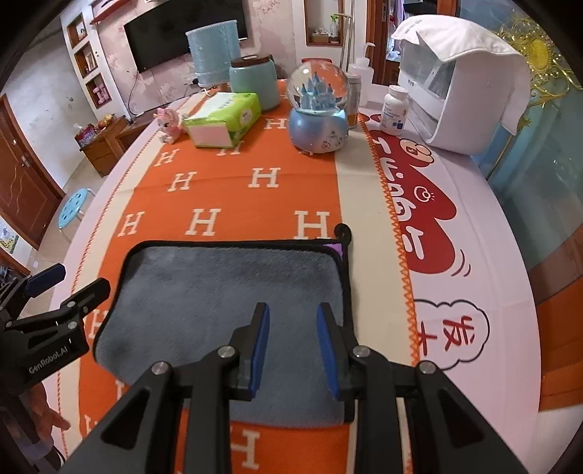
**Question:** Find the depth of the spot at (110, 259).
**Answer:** roughly 26.8 centimetres

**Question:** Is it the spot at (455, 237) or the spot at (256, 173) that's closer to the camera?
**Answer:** the spot at (455, 237)

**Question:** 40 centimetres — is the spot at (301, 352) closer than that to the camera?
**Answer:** yes

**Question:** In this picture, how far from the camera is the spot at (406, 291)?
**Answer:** roughly 22.2 centimetres

